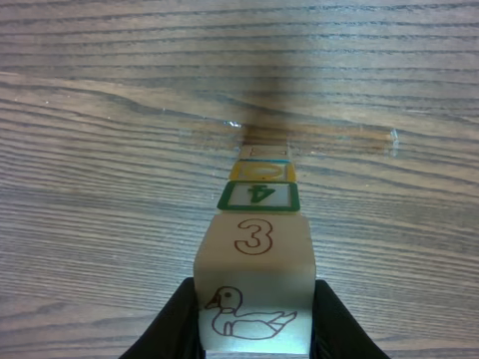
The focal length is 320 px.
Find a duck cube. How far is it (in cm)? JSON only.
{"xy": [253, 270], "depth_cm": 7.8}
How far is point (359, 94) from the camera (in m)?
0.183
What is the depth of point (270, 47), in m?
0.177
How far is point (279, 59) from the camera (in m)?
0.179
